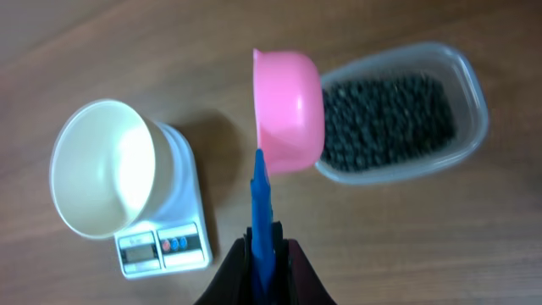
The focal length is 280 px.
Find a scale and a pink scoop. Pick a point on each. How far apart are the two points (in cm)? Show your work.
Scale: pixel (163, 245), depth: about 38.6 cm
Pink scoop: pixel (289, 102), depth: about 12.2 cm
Gap across the image: about 22.0 cm
Depth gap = 38.6 - 12.2 = 26.4 cm
Straight-line distance = sqrt(gap across the image^2 + depth gap^2) = sqrt(22.0^2 + 26.4^2) = 34.4 cm
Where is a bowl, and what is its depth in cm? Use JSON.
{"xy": [432, 58], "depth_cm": 26.2}
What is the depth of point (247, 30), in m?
0.41
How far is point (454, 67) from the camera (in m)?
0.25
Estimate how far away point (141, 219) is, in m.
0.32
